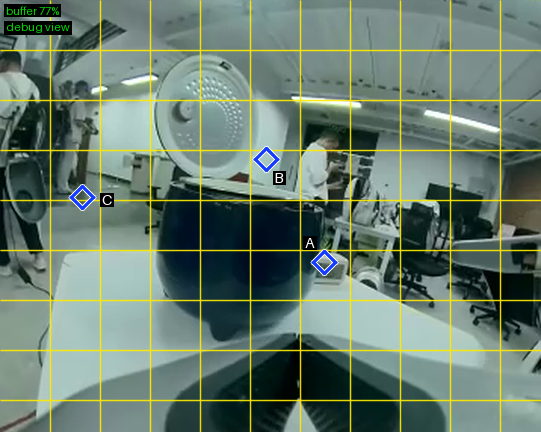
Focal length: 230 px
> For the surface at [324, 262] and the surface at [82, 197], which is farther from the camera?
It would be the surface at [82, 197].
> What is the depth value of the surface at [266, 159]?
I'd say 424 cm.
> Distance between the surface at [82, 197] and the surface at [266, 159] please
It's about 332 cm.
